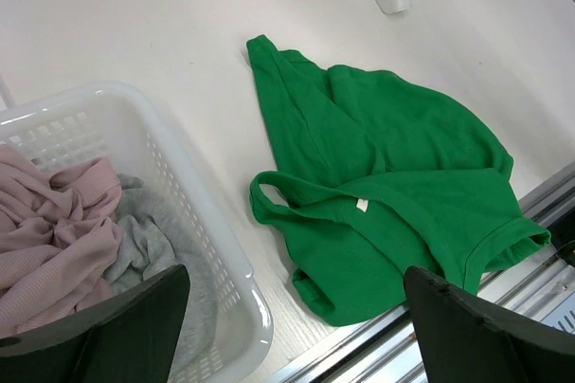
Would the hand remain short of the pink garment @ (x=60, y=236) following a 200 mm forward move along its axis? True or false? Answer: False
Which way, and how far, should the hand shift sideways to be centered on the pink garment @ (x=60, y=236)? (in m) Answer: Left 0.176 m
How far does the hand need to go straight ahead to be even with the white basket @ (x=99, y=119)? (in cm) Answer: Around 19.0 cm
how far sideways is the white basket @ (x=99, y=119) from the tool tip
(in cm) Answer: Left 17.4 cm
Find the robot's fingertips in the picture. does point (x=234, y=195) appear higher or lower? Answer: Higher
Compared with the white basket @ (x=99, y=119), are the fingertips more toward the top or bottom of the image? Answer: Bottom
